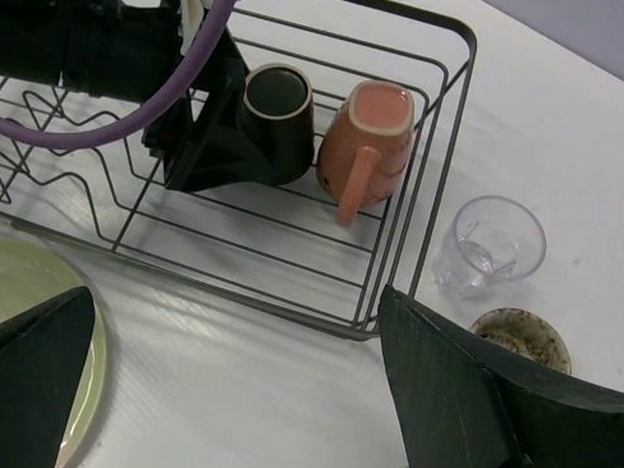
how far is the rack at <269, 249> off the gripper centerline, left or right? Lining my fingers up with the rack at <269, 249> takes a sideways move of 1.8 centimeters right.
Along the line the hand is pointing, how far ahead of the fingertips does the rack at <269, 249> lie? Looking down the gripper's axis, the fingertips are behind the rack at <269, 249> by 17.7 centimeters.
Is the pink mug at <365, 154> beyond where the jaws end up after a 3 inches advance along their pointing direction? Yes.
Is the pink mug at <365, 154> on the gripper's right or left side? For alignment with the pink mug at <365, 154>, the direction of travel is right.
